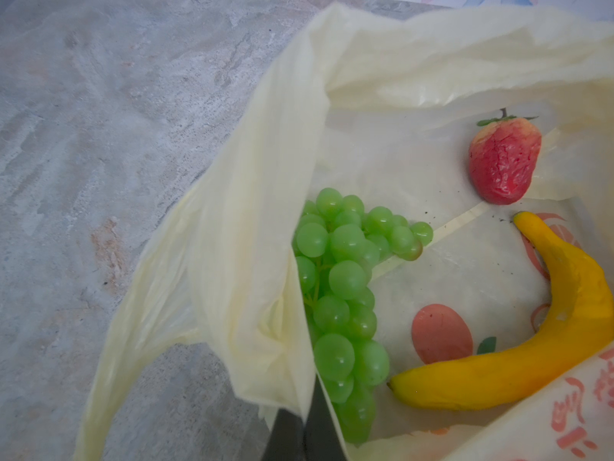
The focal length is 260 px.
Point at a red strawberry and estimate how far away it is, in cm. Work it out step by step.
Location: (504, 159)
Opposite edges: (501, 204), (507, 116)
Apparent span = √((507 - 501)² + (204 - 116)²) = 88 px
True span ≈ 7.2 cm
Distance from the camera = focal length · true span / apparent span = 260 · 7.2 / 88 = 21.3 cm
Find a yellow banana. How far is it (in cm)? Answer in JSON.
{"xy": [542, 347], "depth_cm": 15.9}
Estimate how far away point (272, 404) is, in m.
0.072
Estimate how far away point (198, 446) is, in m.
0.144
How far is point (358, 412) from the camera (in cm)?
11.9
